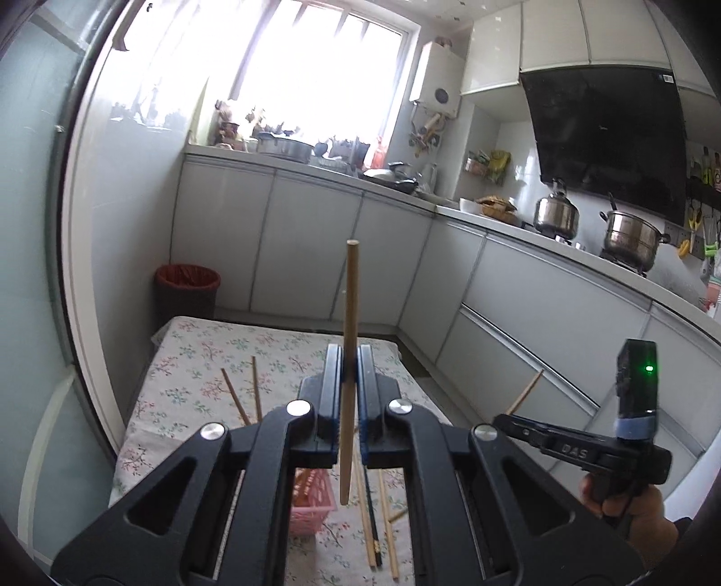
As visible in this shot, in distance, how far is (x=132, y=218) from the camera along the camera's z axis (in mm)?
552

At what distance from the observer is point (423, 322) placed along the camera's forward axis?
132.6 cm

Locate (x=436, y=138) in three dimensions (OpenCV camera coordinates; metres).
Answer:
(0.632, -1.042, 1.714)

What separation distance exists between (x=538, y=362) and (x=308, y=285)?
998mm

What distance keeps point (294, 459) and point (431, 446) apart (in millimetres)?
39

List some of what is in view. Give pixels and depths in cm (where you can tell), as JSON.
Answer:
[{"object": "floral tablecloth", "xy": [189, 361], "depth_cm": 47.7}, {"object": "wooden chopstick", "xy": [352, 293]}]

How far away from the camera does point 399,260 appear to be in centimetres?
137.0

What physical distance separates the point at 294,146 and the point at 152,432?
1124 mm

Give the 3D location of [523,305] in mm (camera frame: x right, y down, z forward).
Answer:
(600, 73, 810)

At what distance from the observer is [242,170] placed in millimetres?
982

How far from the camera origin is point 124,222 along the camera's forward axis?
19.84 inches

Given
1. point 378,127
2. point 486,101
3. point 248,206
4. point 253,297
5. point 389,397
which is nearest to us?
point 389,397

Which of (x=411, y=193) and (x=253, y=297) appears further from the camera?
(x=411, y=193)

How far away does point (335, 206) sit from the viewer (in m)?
1.17

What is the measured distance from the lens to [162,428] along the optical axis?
31.1cm

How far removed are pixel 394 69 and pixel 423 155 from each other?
71.4 centimetres

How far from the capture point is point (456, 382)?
105.5 cm

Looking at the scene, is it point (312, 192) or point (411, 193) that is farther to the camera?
point (411, 193)
